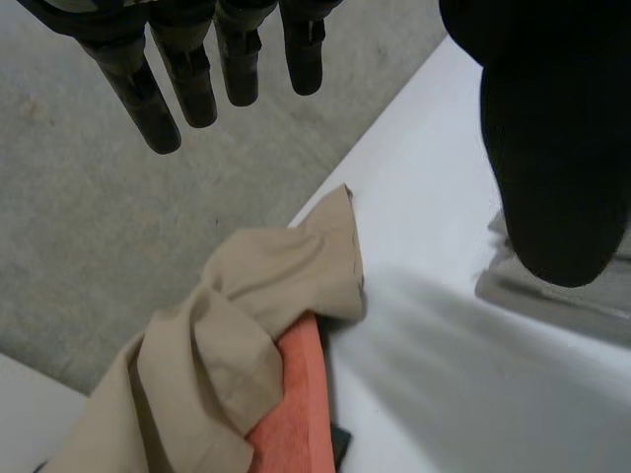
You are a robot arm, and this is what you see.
Input: how far between the tan cloth at (247, 334) and the grey cloth at (552, 295)
(Unit: centimetres)
Output: 20.9 centimetres
Input: Distance of the orange cloth at (295, 394) from the lens in centimetres?
Output: 29.1 centimetres
Input: Work out how far the spot at pixel (249, 66) is from the camera's viewpoint. (Unit: centimetres)
Output: 13.3 centimetres
Input: Distance to the tan cloth at (247, 334) exceeds distance to the grey cloth at (552, 295) by how much in centimetres?
Output: 7.3 centimetres
Input: Give me the direct distance from the spot at pixel (161, 357) to the orange cloth at (295, 394). (Unit: centimetres)
Output: 10.3 centimetres
